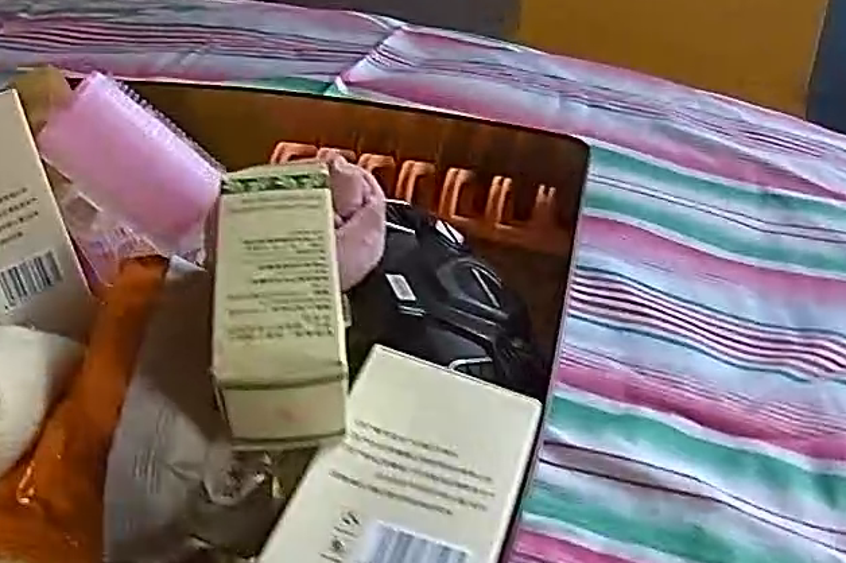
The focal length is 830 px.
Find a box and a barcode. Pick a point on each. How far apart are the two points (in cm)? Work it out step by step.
Box: pixel (279, 365), depth ≈ 18.4 cm
Barcode: pixel (399, 554), depth ≈ 18.4 cm
Difference across the image ≈ 5.0 cm
Depth difference = 18.4 − 18.4 = 0.0 cm
Total distance = √(difference across the image² + depth difference²) = √(5.0² + 0.0²) = 5.0 cm
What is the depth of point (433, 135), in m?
0.342
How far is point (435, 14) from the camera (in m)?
1.031
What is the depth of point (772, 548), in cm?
24.5
